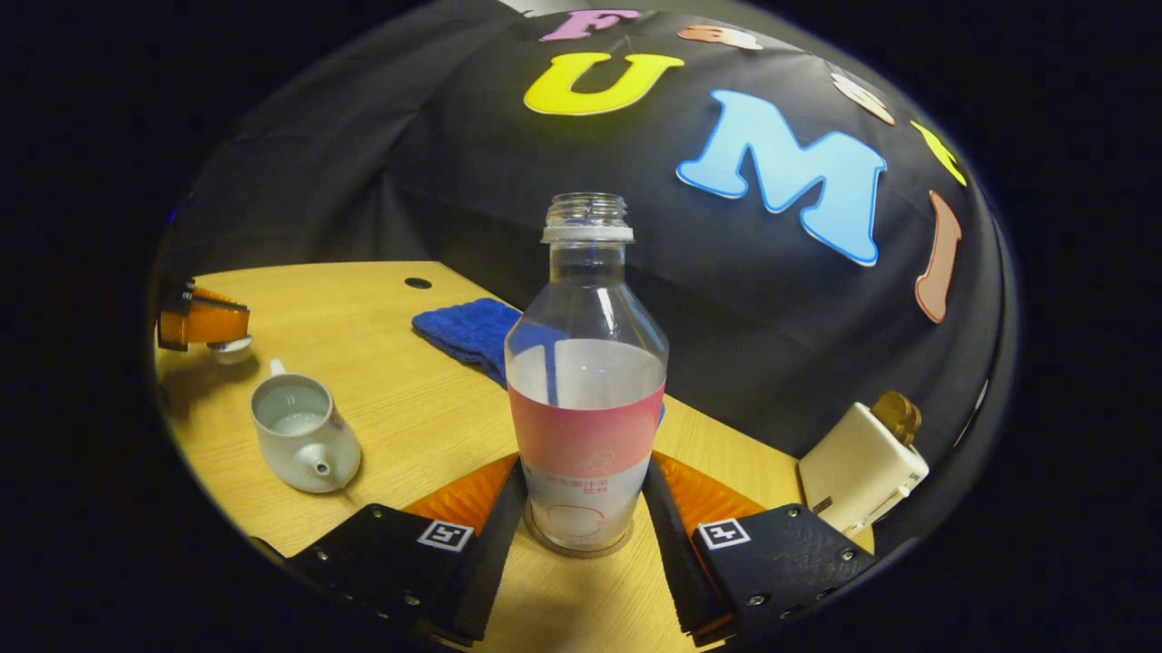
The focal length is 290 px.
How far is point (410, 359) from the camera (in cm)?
30.2
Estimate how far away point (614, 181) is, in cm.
42.3
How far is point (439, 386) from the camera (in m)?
0.28
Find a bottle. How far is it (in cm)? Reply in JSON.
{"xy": [586, 347], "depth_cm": 8.8}
